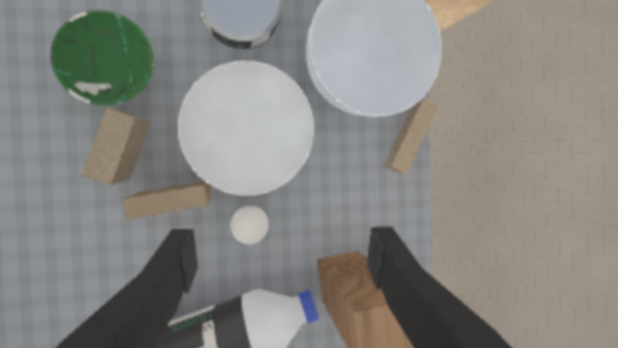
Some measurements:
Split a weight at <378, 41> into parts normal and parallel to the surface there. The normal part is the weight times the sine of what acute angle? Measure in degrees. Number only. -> 90
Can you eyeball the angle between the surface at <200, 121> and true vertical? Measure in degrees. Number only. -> 58
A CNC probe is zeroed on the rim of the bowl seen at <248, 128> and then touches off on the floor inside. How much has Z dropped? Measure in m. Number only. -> 0.03
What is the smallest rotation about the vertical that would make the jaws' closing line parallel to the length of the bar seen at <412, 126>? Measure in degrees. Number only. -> 63
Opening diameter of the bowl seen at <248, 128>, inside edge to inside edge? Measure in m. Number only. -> 0.13
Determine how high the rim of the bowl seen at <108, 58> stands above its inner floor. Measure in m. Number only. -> 0.02
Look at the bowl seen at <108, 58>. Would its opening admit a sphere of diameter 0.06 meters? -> yep
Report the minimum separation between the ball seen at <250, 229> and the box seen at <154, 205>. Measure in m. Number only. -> 0.03
